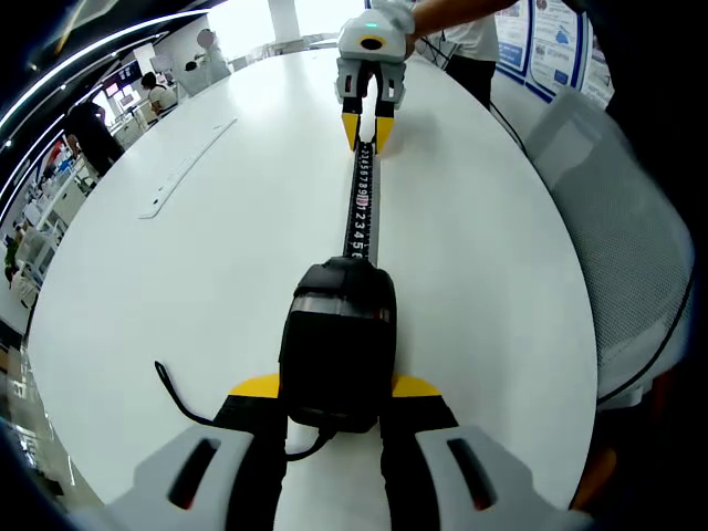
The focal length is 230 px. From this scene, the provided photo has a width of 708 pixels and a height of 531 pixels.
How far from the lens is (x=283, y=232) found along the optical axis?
211mm

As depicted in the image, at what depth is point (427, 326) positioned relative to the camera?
159mm

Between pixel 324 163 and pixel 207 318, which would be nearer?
pixel 207 318

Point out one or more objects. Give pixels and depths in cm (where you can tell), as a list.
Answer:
- case [337,354]: 7.7 cm
- blade [361,205]: 21.1 cm
- grey mesh chair [620,221]

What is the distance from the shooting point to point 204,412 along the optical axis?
0.131 m

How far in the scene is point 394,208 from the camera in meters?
0.218

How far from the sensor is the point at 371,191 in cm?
22.2

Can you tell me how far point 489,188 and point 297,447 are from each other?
0.321m

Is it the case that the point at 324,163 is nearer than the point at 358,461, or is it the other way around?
the point at 358,461

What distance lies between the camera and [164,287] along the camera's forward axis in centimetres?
18.9

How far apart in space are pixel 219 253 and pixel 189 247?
4.7 centimetres

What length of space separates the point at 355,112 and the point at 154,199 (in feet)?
1.089

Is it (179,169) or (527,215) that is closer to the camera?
(527,215)

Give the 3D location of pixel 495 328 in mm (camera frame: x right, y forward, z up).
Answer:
(120, 153, -46)

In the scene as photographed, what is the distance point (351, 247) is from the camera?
186mm

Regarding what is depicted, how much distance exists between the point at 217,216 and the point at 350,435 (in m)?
0.248

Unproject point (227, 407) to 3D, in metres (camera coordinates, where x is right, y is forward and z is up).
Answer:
(-0.045, 0.072, -0.054)

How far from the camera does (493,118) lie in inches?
14.05
